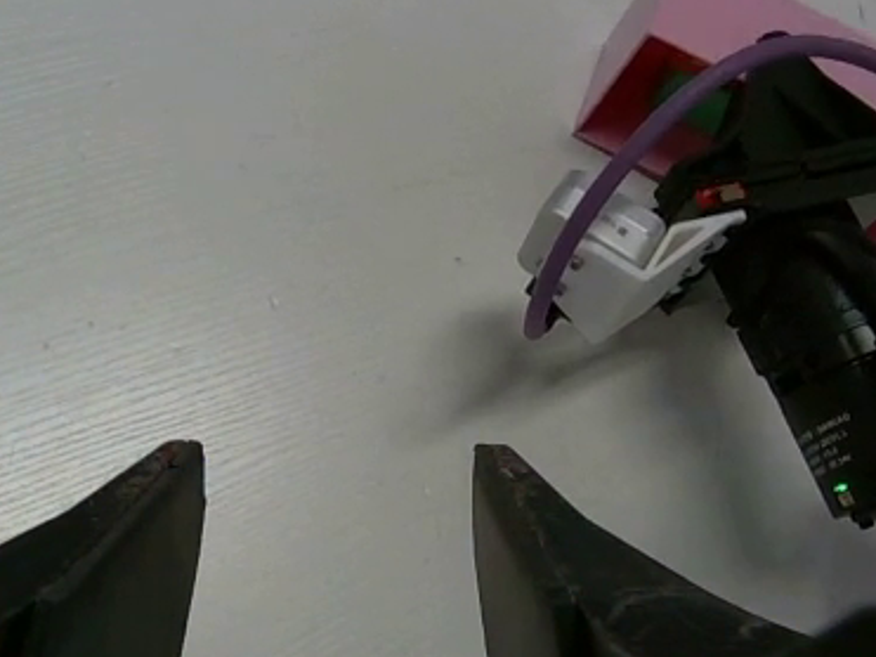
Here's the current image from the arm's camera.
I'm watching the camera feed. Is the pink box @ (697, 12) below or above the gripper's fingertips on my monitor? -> above
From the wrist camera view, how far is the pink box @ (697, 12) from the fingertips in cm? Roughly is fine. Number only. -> 35
